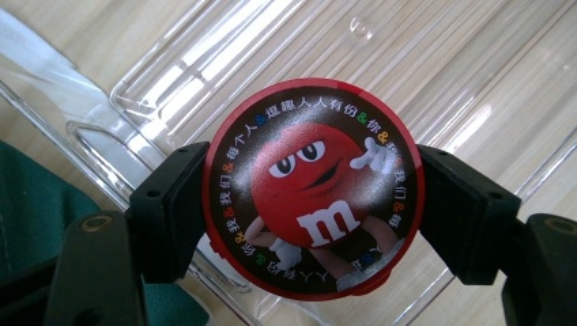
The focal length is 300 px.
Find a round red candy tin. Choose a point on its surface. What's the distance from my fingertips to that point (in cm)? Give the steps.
Where the fingertips would meet: at (313, 182), depth ≈ 11.4 cm
Round red candy tin: at (313, 179), depth ≈ 7.3 cm
Ahead = object depth - fingertip depth = 7.3 - 11.4 = -4.1 cm
Right of the fingertips ≈ -0.3 cm
Down from the fingertips ≈ -0.3 cm
Straight-line distance = √(ahead² + right² + down²) = √((-4.1)² + (-0.3)² + (-0.3)²) = 4.1 cm
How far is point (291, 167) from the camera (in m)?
0.073
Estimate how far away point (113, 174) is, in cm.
16.1
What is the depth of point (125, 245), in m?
0.060
